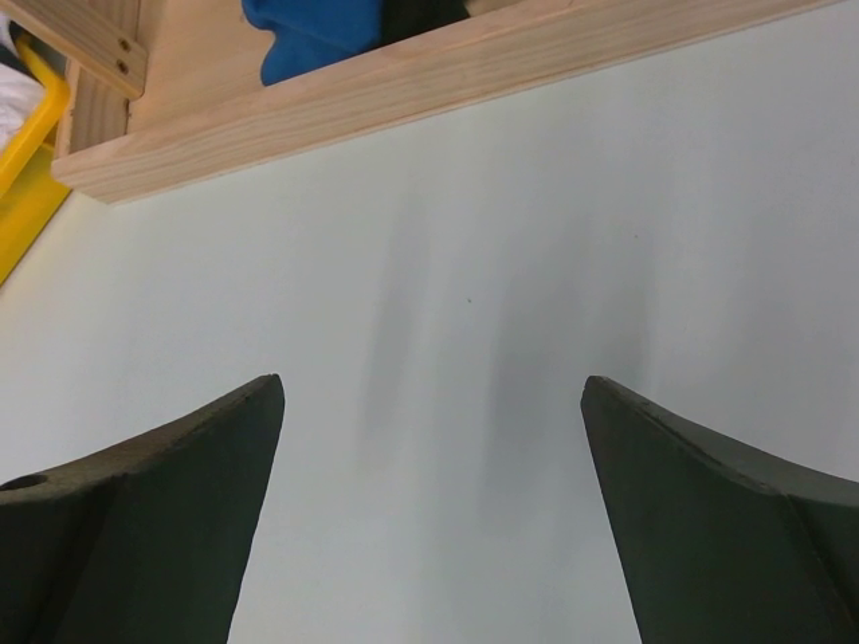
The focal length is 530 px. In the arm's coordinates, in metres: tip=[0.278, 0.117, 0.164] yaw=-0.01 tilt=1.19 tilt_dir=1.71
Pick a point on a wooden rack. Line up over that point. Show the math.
Wooden rack: at (171, 67)
Going straight down, the gripper lands at: (533, 425)
Error right in the image ≈ -0.289 m
Error up in the image ≈ 0.312 m
Image right, in the arm's axes = (cos(yaw), sin(yaw)) = (cos(-0.01), sin(-0.01)) = (1.000, -0.010)
Image up, in the arm's axes = (-sin(yaw), cos(yaw)) = (0.010, 1.000)
Move = error right · image right + error up · image up = -0.289 · (1.000, -0.010) + 0.312 · (0.010, 1.000) = (-0.286, 0.315) m
New position = tip + move = (0.278, 0.117) + (-0.286, 0.315) = (-0.008, 0.432) m
Length of the move = √((-0.286)² + 0.315²) = 0.425 m
Lined up to begin with (within 0.02 m)? 0.425 ≥ 0.02, so no
